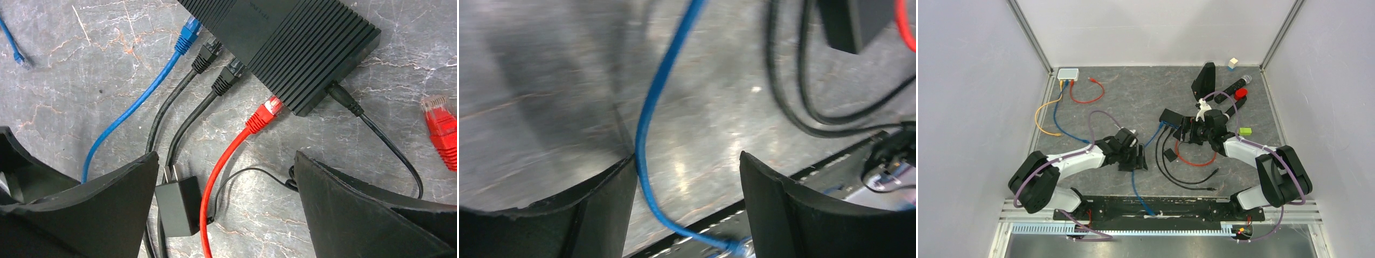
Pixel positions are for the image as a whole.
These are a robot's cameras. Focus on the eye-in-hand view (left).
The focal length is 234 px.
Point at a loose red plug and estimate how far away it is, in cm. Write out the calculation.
Position in the image: (442, 126)
Edge pixels: (435, 96), (454, 171)
Span in pixels = √((454 - 435)² + (171 - 96)²) = 77 px
Physical span ≈ 4.4 cm
Depth = focal length · physical span / span in pixels = 234 · 4.4 / 77 = 13.4 cm
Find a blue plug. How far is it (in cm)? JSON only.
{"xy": [189, 30], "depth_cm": 19.8}
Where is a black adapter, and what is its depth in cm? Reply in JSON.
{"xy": [176, 204], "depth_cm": 20.6}
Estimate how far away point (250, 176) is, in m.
0.197
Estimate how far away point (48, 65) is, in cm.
35.2
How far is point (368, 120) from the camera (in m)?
0.151
